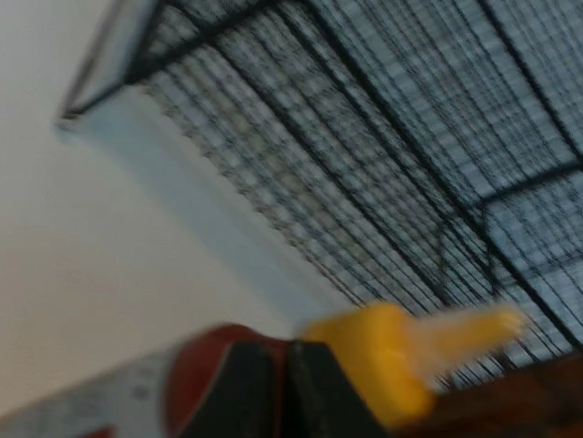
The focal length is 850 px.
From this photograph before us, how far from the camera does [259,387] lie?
100 mm

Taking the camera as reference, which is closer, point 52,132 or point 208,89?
point 52,132

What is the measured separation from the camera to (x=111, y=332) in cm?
37.4

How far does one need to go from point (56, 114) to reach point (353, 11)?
0.989ft

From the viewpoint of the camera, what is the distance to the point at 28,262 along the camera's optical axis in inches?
13.66

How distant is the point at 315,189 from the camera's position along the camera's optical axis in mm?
615

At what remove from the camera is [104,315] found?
0.375 m

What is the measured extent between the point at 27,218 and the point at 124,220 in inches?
2.49

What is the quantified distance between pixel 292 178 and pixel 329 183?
0.058 metres

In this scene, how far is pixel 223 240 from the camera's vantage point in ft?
1.580

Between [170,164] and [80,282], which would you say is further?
[170,164]

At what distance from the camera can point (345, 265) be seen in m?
0.568

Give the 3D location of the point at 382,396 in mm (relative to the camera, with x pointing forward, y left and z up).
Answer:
(202, -21, -42)

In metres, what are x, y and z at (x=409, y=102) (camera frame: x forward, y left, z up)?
(0.675, -0.094, 0.092)

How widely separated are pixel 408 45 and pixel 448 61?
0.112 ft

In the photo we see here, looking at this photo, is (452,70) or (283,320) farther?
(452,70)

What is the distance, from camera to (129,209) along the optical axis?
1.371 ft

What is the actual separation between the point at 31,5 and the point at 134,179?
99 millimetres

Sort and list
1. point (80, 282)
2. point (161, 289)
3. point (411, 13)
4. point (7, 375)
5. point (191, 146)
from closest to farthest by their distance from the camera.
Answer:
point (7, 375), point (80, 282), point (161, 289), point (191, 146), point (411, 13)

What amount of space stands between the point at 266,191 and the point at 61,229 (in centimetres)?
19.6

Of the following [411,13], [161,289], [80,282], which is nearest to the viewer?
[80,282]

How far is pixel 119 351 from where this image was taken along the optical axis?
375 mm

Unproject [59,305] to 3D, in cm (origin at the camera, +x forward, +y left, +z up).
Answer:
(35.4, 9.7, -3.6)
